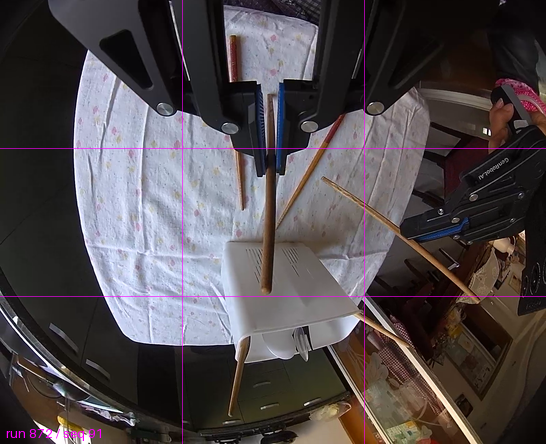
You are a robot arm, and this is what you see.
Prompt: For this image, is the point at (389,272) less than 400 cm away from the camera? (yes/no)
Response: Yes.

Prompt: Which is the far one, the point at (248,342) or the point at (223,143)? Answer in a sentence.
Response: The point at (223,143) is further away.

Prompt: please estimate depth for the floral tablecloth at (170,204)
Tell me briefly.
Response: Around 24.5 cm.

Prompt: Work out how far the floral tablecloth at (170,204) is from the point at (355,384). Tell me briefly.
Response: Around 182.0 cm, point to point.

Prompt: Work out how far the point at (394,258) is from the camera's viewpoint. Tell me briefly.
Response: Close to 178.7 cm.

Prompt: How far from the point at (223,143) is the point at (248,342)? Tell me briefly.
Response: approx 22.0 cm

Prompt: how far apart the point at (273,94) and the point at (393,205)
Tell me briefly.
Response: 31.4 cm or so.

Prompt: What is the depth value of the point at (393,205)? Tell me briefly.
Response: Maybe 37.9 cm.

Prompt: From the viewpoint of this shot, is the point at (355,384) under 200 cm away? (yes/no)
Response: Yes.

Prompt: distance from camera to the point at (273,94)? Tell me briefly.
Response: Somewhere near 22.3 cm.

